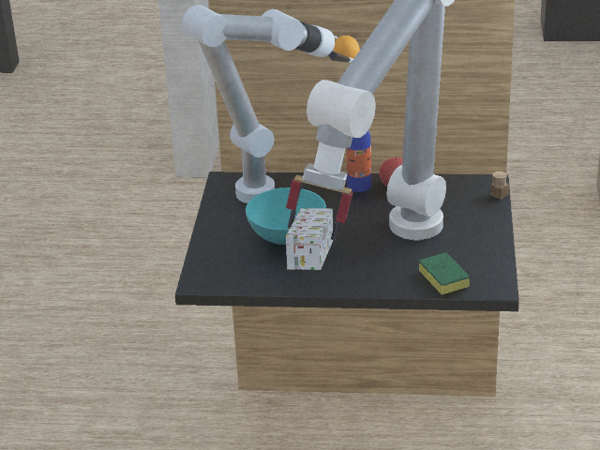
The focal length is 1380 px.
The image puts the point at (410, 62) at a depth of 3.01 metres.
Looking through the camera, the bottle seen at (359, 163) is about 3.33 metres away.
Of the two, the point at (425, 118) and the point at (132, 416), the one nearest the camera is the point at (425, 118).
